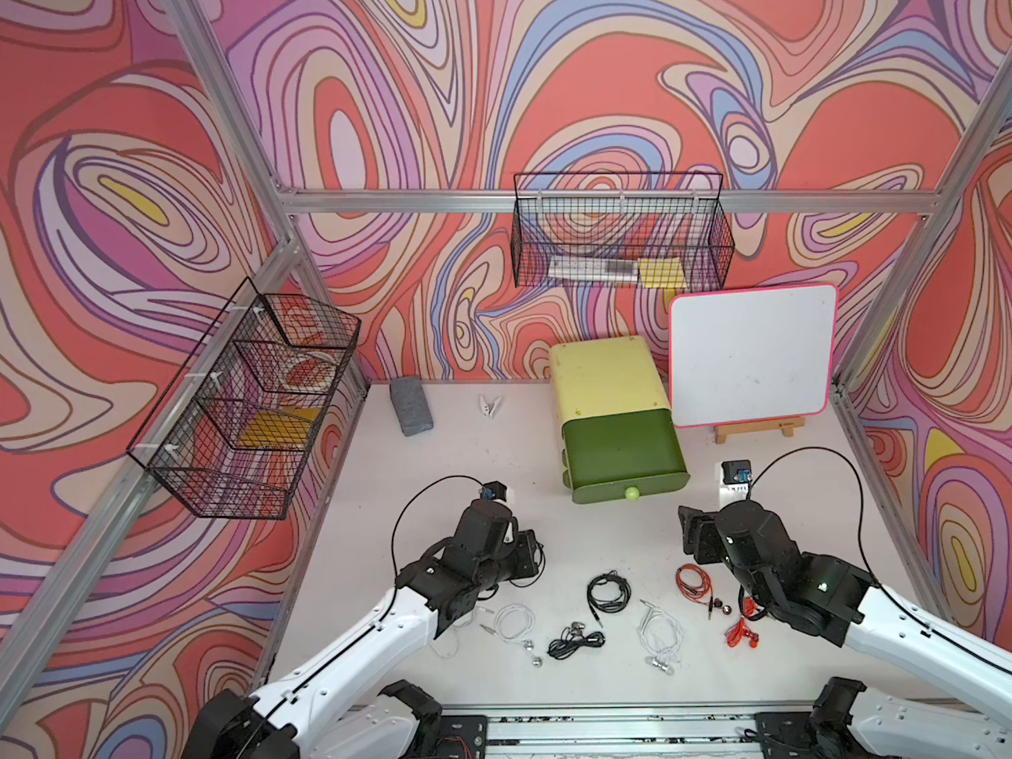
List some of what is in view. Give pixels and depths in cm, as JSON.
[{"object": "red earphones coiled", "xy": [693, 582], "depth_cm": 91.0}, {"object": "pink framed whiteboard", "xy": [736, 355], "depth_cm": 102.2}, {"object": "white earphones", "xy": [662, 634], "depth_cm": 85.4}, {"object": "grey sponge block", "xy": [410, 397], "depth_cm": 116.1}, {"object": "wooden easel stand", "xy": [787, 426], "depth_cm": 109.0}]
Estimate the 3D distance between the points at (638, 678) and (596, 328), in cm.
72.1
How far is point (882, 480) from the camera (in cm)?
110.0
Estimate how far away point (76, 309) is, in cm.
55.9
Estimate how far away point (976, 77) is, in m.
0.780
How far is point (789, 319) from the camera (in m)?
1.017
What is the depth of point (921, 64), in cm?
77.2
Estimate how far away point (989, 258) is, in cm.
81.8
